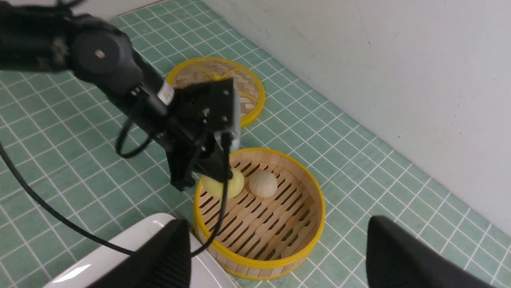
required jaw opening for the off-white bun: 5.1 cm
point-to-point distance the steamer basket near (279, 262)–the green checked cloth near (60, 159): 43.9 cm
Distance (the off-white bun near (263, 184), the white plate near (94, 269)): 29.5 cm
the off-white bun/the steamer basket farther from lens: The off-white bun
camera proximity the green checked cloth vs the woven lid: The green checked cloth
